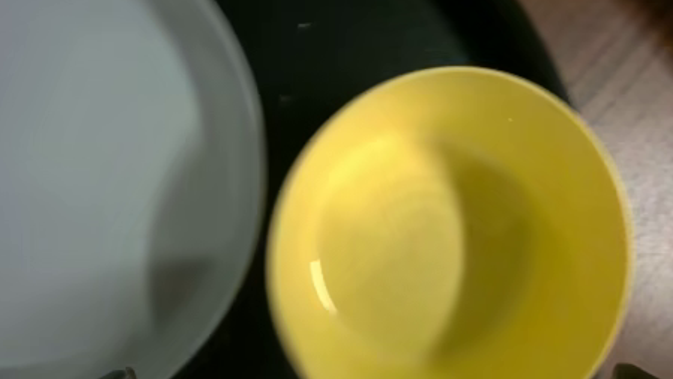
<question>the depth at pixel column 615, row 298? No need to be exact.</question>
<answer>Approximately 16 centimetres.</answer>
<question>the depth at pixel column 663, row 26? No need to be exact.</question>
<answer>Approximately 22 centimetres.</answer>
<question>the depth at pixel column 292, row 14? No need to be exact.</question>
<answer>Approximately 19 centimetres.</answer>
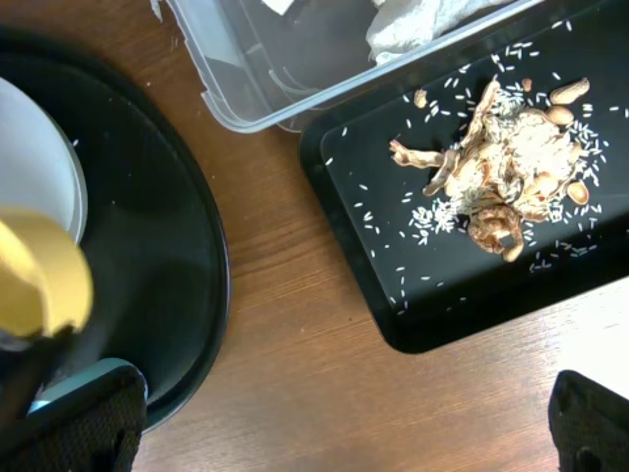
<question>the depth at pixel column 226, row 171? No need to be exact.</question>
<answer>Approximately 34 centimetres.</answer>
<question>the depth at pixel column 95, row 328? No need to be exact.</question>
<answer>Approximately 39 centimetres.</answer>
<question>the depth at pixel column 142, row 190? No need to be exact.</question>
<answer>Approximately 35 centimetres.</answer>
